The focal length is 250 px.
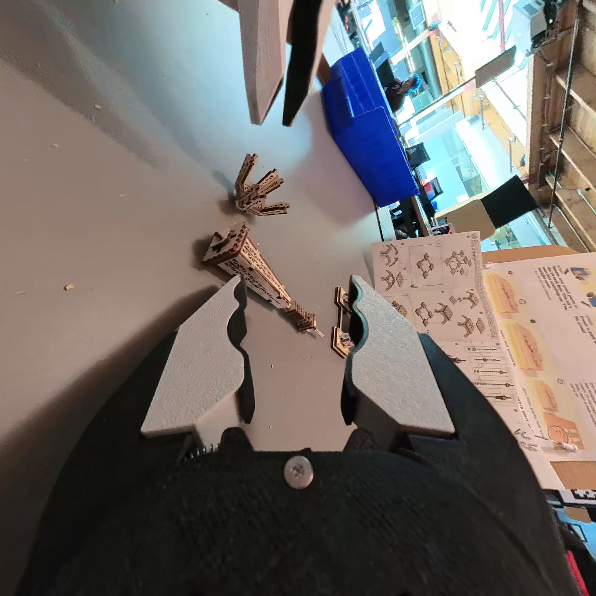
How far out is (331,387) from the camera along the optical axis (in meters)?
0.229

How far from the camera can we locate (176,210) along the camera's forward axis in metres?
0.149

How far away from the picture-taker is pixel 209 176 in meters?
0.183

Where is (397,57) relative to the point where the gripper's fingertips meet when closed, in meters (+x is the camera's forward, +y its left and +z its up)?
(4.669, -1.918, 4.628)

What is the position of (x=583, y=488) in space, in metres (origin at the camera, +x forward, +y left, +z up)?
(0.294, -0.336, -0.223)

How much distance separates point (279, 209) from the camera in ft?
0.653

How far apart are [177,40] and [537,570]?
1.062 ft

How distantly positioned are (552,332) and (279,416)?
17.22 inches

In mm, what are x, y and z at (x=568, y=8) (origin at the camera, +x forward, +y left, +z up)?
(3536, -3821, 4093)

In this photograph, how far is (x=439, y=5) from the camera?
453.5 centimetres

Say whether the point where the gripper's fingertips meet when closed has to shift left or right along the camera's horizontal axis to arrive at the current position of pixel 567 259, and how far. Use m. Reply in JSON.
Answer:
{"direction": "right", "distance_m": 0.442}

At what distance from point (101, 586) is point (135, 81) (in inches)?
8.76

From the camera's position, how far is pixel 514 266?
422 mm

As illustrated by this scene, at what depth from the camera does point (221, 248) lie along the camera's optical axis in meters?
0.150

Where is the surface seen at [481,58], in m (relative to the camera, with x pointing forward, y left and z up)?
(4.636, -3.410, 4.440)

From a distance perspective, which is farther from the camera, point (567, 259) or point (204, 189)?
point (567, 259)

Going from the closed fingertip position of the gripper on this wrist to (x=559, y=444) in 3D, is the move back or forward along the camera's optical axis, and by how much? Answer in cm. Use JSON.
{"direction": "forward", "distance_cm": 15.6}

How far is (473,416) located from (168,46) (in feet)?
0.946

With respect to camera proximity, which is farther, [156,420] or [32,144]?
[32,144]

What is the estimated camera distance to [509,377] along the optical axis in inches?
13.07

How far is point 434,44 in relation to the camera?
16.114 feet

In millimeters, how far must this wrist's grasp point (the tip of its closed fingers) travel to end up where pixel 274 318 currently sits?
54

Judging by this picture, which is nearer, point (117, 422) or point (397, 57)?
point (117, 422)

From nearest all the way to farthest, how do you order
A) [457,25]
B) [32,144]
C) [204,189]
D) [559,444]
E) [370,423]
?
1. [370,423]
2. [32,144]
3. [204,189]
4. [559,444]
5. [457,25]

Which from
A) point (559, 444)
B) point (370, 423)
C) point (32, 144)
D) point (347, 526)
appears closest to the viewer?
point (347, 526)

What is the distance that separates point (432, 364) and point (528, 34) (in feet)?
19.754

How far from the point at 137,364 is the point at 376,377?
0.100m
